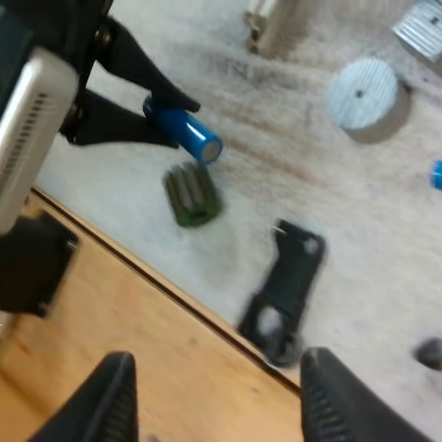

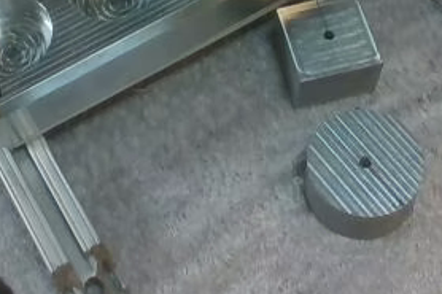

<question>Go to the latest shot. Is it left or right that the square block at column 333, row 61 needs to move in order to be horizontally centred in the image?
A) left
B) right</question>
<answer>A)</answer>
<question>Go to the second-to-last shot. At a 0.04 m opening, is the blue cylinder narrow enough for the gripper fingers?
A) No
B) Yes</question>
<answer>B)</answer>
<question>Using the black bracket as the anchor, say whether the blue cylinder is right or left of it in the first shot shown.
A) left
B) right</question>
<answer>A)</answer>
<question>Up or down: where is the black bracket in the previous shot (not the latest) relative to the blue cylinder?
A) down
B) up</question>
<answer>A)</answer>
